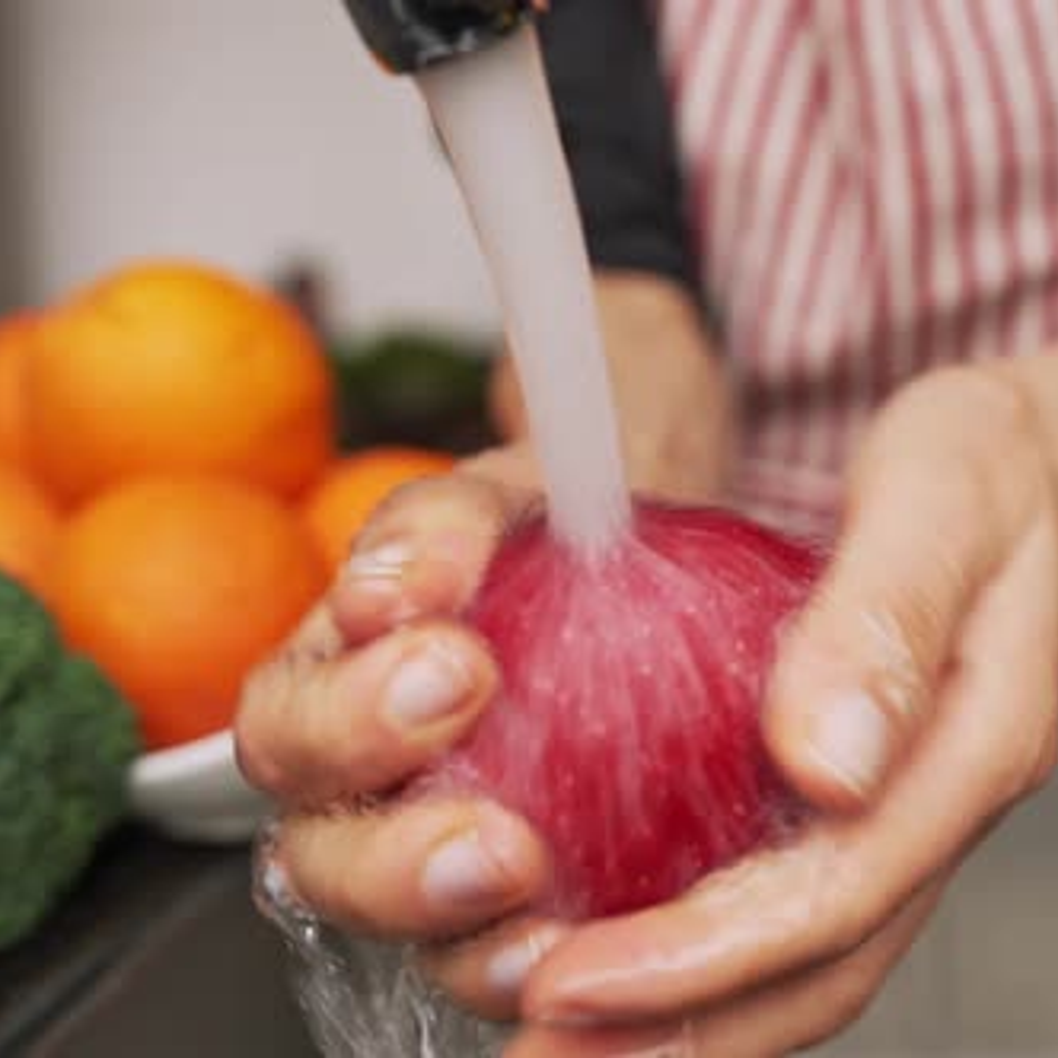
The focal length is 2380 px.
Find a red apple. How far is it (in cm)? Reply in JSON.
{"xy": [635, 699], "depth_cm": 39.8}
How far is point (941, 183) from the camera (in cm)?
76.9
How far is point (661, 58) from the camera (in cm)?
76.7
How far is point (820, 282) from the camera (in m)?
0.78
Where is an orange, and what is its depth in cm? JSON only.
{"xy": [176, 384], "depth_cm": 58.8}
